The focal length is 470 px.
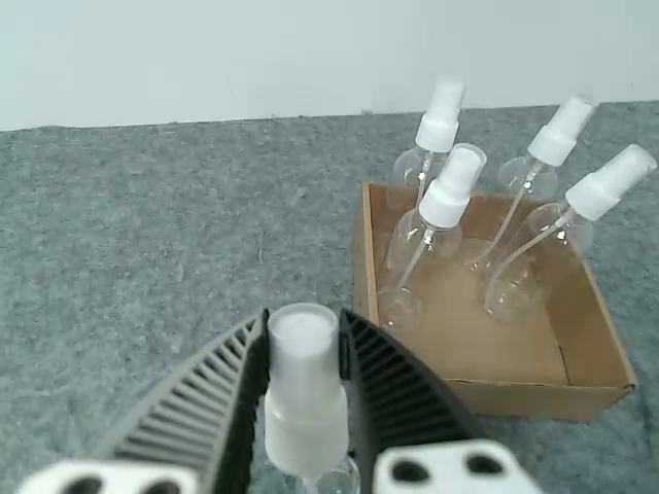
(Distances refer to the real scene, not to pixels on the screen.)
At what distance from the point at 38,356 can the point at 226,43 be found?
298mm

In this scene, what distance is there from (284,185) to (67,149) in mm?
182

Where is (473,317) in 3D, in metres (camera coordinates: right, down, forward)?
(0.110, 0.052, 0.339)

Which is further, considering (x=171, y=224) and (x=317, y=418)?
(x=171, y=224)

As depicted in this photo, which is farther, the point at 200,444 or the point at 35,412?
the point at 35,412

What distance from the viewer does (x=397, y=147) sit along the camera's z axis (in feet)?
1.445

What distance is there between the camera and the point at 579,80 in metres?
0.516

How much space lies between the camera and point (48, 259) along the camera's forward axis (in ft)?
1.050

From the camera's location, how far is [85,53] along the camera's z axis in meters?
0.407

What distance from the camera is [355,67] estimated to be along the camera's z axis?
46.2 centimetres

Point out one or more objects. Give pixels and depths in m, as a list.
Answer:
- cardboard box [535,395]: 0.263 m

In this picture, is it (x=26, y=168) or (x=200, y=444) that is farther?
(x=26, y=168)

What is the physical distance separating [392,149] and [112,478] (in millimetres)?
401

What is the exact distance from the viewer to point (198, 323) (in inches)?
11.73

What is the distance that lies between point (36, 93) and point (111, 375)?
0.292 m

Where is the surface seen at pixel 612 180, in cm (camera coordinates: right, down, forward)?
(15.7, -3.5, 25.3)

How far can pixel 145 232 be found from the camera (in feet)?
1.135

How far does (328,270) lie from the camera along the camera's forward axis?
0.345m
